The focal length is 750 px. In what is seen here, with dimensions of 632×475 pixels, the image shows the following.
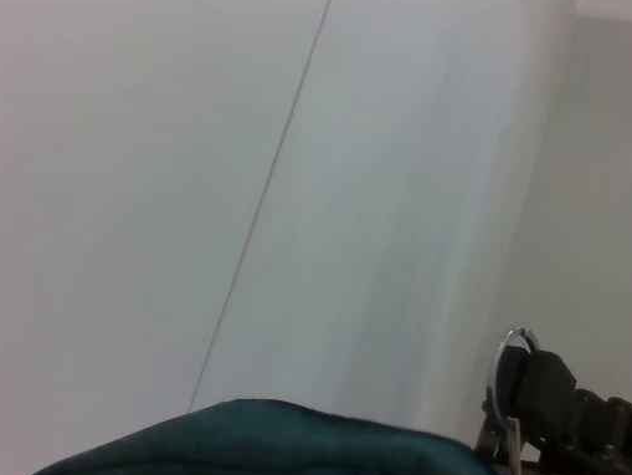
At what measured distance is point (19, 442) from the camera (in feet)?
1.585

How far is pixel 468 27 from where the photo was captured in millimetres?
1054

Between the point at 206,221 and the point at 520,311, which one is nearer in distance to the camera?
the point at 206,221

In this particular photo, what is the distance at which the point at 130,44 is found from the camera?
49.5cm

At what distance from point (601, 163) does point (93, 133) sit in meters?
1.384

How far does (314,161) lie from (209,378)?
0.237 metres

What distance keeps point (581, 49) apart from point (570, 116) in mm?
160

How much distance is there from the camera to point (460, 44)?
103.9cm

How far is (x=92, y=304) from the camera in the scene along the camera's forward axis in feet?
1.687

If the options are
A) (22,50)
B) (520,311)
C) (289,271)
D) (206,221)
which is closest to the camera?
(22,50)

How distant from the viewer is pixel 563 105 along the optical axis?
1.685m

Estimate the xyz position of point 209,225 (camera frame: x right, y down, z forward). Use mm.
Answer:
(-87, -10, 614)

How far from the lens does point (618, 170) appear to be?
1.632 metres

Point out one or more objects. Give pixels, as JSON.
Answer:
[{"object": "bag", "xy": [262, 470]}]

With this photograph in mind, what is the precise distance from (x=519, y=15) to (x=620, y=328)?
0.681 meters

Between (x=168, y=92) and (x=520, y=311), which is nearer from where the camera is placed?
(x=168, y=92)

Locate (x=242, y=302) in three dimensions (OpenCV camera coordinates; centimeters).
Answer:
(-6.7, 6.0, 68.6)

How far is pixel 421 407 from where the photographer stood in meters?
1.267
